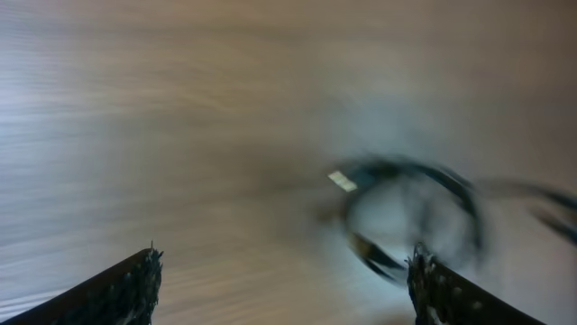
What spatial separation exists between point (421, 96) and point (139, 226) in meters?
0.277

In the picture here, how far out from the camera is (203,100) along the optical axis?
0.726 ft

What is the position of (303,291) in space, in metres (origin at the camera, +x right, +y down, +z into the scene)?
(0.014, 0.122, 0.279)

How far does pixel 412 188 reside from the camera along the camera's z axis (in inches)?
11.87

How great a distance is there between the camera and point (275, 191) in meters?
0.253

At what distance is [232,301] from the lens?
0.842 ft

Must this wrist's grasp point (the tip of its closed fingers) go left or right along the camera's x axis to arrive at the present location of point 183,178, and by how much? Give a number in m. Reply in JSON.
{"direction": "left", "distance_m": 0.081}

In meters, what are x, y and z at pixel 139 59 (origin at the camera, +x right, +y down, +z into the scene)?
(-0.105, -0.073, 0.203)

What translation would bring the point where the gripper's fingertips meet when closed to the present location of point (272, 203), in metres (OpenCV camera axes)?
(-0.013, 0.001, 0.158)

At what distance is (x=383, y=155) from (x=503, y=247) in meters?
0.228

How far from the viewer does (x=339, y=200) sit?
275 mm

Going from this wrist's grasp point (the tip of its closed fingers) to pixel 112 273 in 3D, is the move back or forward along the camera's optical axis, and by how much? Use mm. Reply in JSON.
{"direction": "back", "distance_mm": 22}

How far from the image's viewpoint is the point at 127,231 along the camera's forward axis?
0.219 metres

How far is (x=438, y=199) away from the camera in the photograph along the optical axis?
0.316 m

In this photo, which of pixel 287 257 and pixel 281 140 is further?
pixel 287 257

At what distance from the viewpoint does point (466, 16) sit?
0.289 m

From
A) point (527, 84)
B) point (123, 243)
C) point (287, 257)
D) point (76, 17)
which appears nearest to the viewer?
point (76, 17)

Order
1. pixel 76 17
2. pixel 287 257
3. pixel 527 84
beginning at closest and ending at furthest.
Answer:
pixel 76 17, pixel 287 257, pixel 527 84

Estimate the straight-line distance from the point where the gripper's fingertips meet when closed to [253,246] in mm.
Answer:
167

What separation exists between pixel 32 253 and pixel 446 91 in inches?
14.83

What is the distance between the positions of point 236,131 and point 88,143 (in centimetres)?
10.3

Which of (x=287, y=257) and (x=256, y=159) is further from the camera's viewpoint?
(x=287, y=257)

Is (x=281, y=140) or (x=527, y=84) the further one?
(x=527, y=84)

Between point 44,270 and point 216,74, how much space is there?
187 millimetres

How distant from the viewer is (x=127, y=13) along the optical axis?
197 mm

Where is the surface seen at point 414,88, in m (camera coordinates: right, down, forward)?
(0.121, -0.072, 0.282)

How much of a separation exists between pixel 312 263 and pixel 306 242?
2.3cm
